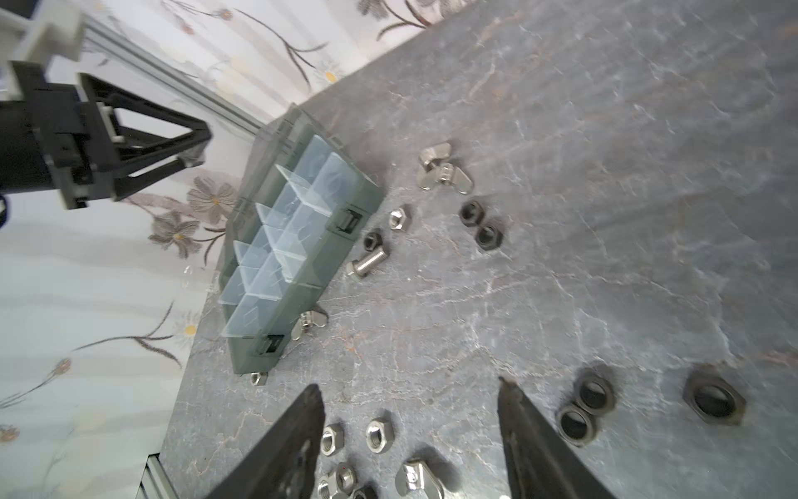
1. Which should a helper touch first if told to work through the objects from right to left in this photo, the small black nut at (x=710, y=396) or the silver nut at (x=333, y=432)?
the small black nut
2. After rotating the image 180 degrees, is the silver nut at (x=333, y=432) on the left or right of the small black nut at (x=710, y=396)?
right
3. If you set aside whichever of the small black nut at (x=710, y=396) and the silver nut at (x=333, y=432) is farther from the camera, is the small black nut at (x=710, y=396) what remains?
yes
